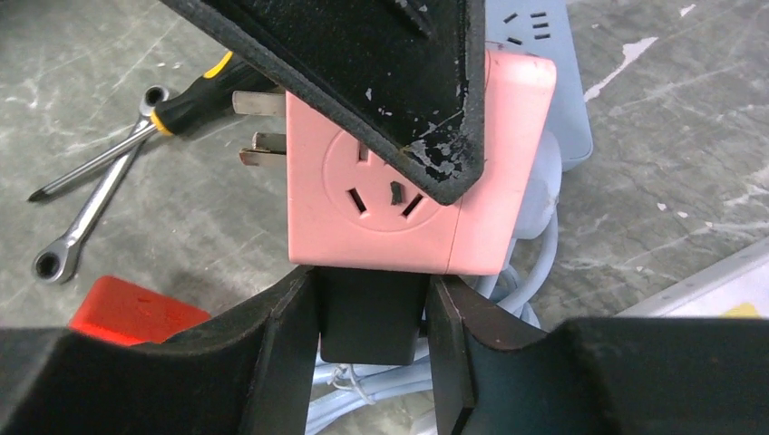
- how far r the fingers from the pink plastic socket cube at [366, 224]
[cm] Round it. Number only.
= 4
